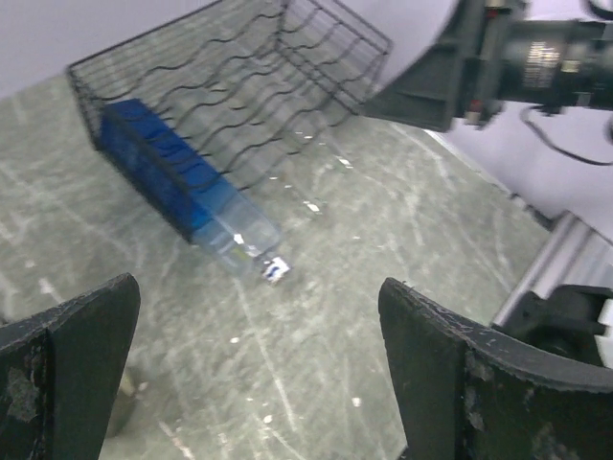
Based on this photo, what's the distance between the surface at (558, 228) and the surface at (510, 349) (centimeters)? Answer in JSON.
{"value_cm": 70.6}

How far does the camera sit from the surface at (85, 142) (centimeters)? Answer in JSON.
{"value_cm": 55.6}

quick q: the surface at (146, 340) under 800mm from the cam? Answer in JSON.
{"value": true}

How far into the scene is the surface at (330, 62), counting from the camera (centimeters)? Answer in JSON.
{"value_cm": 75.0}

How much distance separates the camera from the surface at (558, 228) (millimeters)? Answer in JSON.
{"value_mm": 692}

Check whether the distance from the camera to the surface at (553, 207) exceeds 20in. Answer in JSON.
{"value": true}

